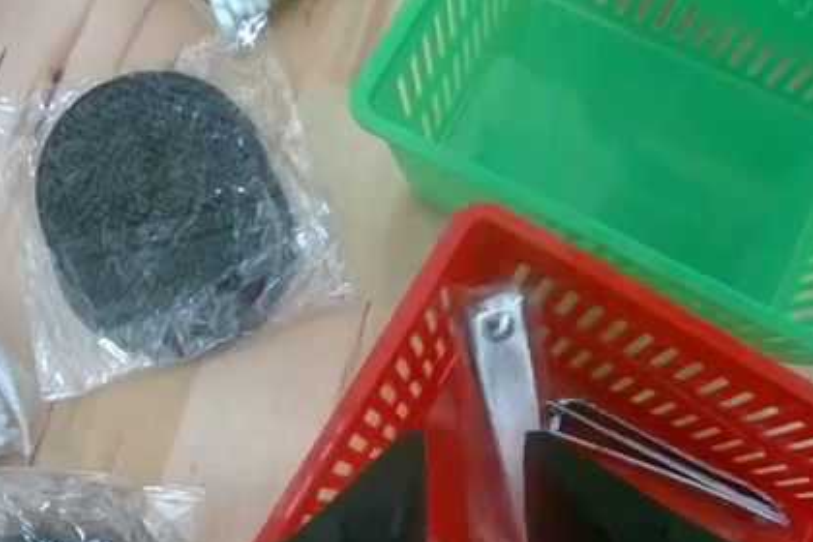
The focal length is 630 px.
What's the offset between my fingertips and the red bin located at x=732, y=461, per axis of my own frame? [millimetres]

Right: 79 mm, down: 37 mm, forward: 64 mm.

